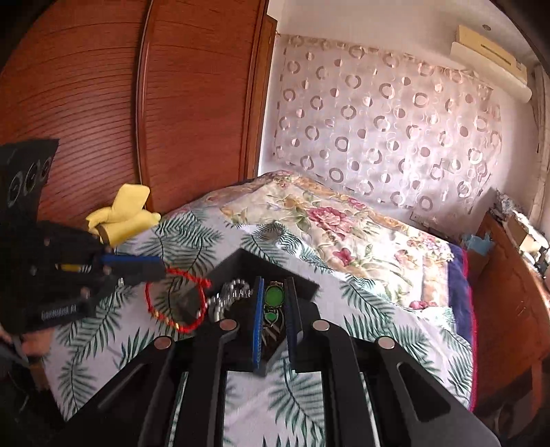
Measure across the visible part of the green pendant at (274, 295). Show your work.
Actual size ≈ 1.2 cm
Edges: (274, 285), (274, 307)
Size in the image = 307 − 285 = 22 px
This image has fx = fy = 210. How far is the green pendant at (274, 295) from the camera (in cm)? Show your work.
Depth = focal length × actual size ÷ size in the image = 210 × 1.2 ÷ 22 = 11.5 cm
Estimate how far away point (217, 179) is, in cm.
121.3
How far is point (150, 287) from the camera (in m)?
0.286
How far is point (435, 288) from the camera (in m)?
0.718
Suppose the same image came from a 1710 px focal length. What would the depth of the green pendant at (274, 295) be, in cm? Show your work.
Depth = focal length × actual size ÷ size in the image = 1710 × 1.2 ÷ 22 = 93.3 cm
